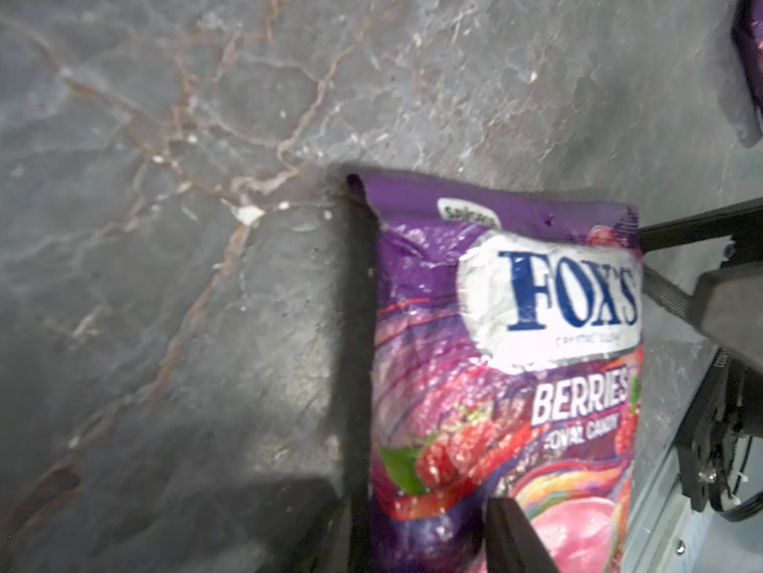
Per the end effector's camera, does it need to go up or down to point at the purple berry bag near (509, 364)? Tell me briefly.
Head up to aim at the purple berry bag near (509, 364).
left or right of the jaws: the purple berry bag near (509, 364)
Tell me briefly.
Right, that's it.
